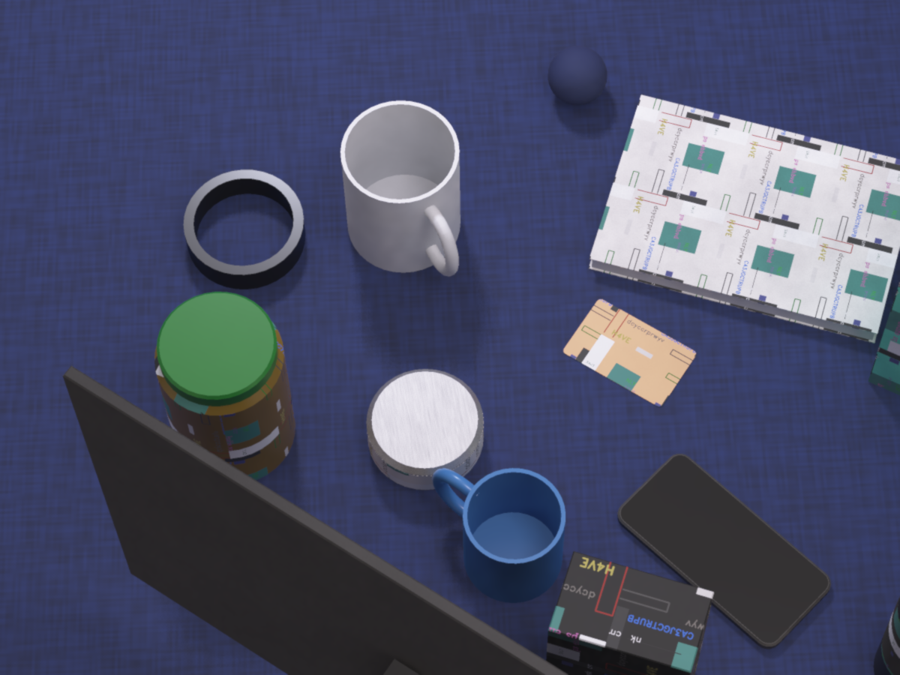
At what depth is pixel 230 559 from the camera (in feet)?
5.012

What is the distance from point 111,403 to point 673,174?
0.650m

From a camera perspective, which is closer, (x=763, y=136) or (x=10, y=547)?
(x=10, y=547)

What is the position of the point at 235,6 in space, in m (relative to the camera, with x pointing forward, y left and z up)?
(2.026, 0.172, 0.266)

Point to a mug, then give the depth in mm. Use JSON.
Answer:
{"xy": [508, 531], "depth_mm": 1816}

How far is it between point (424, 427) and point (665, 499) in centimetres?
18.2

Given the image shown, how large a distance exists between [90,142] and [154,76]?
77 millimetres

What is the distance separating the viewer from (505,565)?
1731mm

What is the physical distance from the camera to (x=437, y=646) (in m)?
1.418

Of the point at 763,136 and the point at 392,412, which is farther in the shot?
the point at 763,136

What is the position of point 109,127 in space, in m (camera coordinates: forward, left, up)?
(1.976, 0.267, 0.165)

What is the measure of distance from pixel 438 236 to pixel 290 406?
18.1 cm

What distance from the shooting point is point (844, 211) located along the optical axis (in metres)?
1.916

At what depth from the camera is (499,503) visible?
5.918 ft

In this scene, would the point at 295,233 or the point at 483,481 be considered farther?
the point at 295,233

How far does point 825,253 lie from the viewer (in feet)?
6.235

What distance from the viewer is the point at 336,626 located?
1.509 meters

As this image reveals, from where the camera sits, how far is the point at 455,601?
179.7cm
